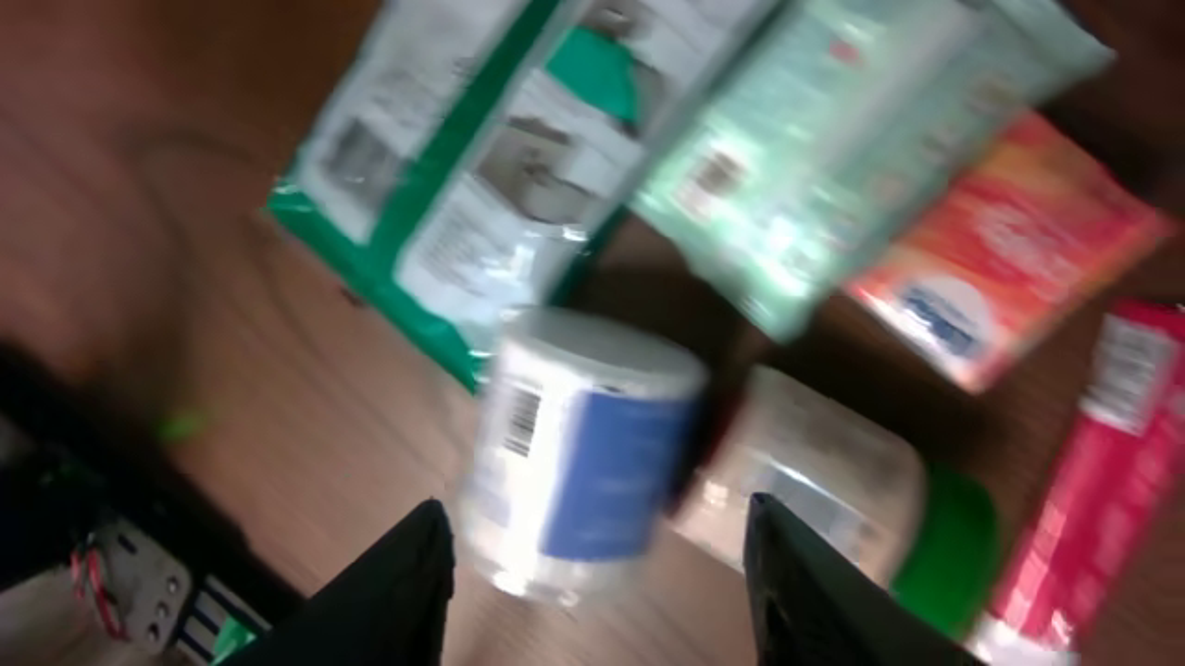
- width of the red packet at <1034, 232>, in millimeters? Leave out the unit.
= 51
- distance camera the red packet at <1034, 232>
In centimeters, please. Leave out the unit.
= 17.6
